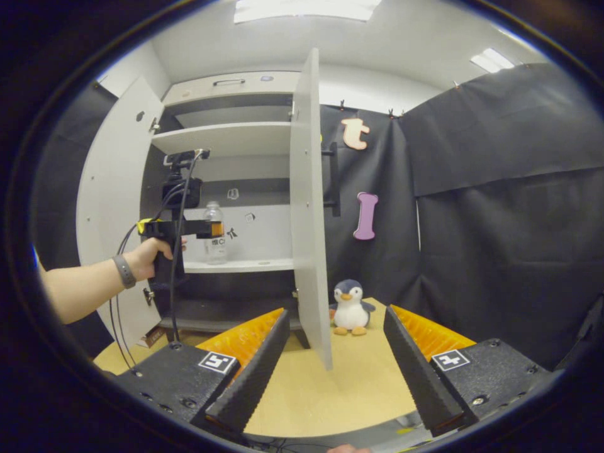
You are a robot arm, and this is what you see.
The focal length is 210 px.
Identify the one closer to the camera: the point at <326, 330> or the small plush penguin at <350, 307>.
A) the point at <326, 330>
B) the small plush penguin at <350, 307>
A
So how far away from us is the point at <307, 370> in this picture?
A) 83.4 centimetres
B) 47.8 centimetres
B
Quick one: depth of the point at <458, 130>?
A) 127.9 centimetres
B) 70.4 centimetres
B
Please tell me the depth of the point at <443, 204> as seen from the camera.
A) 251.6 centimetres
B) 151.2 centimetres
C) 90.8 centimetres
C
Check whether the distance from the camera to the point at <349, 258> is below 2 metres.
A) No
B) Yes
B
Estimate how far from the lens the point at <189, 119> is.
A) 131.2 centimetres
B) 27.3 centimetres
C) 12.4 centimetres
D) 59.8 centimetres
D
